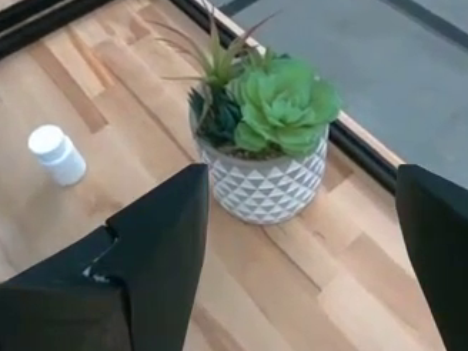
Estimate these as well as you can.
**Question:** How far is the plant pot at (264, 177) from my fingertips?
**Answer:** 302 millimetres

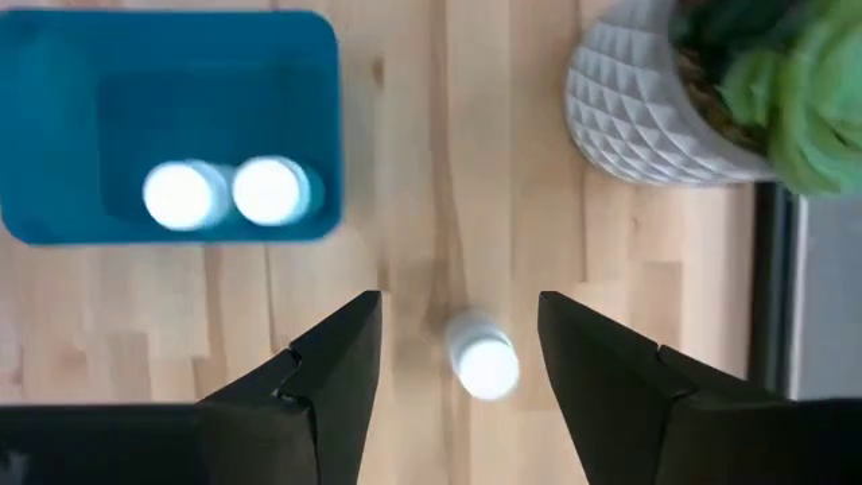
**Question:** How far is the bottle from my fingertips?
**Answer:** 159 millimetres

